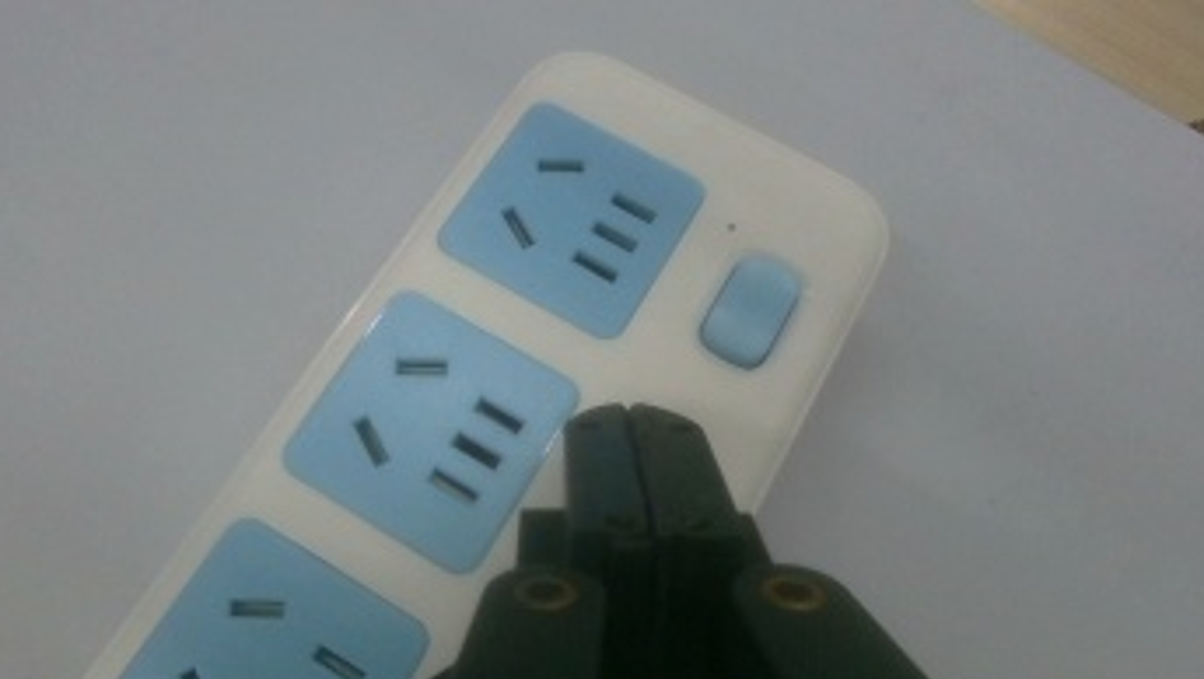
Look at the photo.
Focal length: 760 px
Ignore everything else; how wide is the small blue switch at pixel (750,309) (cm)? It measures about 1.2 centimetres.
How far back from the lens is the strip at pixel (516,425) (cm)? The depth is 11.8 centimetres.
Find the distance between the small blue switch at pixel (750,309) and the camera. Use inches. The depth is 4.9 inches.
